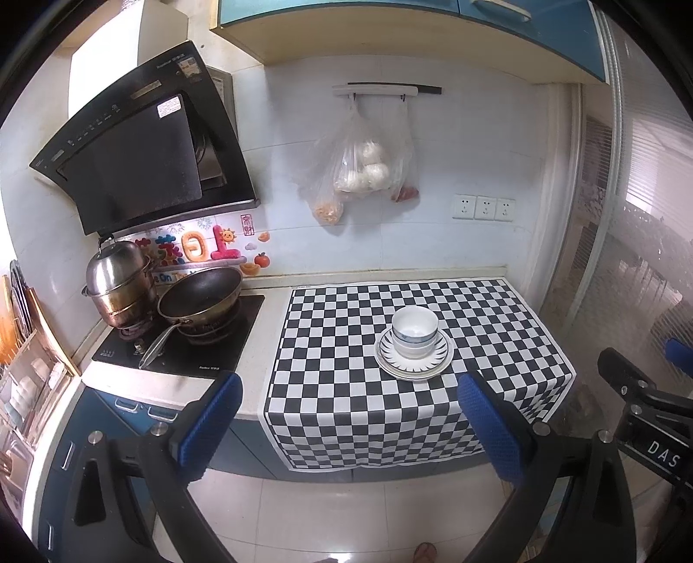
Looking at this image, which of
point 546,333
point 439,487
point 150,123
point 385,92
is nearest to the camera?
point 150,123

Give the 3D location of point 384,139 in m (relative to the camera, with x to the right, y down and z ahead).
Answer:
(0.115, -0.493, 0.733)

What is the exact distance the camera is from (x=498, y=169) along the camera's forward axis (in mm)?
811

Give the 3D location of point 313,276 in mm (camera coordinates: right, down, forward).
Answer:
(-142, -75, 1084)

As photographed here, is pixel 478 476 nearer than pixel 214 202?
No

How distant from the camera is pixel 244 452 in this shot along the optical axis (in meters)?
0.827

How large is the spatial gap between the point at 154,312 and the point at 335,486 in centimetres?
118.9

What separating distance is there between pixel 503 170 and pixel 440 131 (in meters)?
0.297

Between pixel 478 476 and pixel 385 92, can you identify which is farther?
pixel 478 476

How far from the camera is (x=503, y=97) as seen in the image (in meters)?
0.641

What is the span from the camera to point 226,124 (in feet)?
1.876

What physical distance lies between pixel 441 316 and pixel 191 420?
893 mm

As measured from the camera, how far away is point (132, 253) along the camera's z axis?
2.514 ft

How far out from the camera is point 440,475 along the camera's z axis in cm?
110.1

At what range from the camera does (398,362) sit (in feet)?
2.241

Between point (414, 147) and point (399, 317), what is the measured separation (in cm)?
57.7

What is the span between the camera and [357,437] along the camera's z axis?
0.644 meters

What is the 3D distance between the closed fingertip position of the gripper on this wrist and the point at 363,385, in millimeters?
578

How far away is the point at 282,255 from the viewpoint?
1.037 metres

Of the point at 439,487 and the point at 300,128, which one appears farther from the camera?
the point at 439,487

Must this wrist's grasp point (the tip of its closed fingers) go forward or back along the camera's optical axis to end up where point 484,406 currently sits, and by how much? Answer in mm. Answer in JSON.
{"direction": "back", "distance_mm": 36}

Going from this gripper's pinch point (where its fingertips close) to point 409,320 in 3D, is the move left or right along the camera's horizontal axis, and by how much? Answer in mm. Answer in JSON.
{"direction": "right", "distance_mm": 164}

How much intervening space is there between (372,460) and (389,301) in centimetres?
56.8

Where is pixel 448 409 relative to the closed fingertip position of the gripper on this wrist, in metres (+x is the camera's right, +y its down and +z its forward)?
(0.255, 0.257, 0.470)

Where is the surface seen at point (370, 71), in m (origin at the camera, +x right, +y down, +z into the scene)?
(0.074, -0.726, 0.634)

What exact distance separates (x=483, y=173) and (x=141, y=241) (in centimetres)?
149.5

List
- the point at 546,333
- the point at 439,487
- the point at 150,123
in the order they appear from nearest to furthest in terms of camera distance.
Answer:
1. the point at 150,123
2. the point at 546,333
3. the point at 439,487
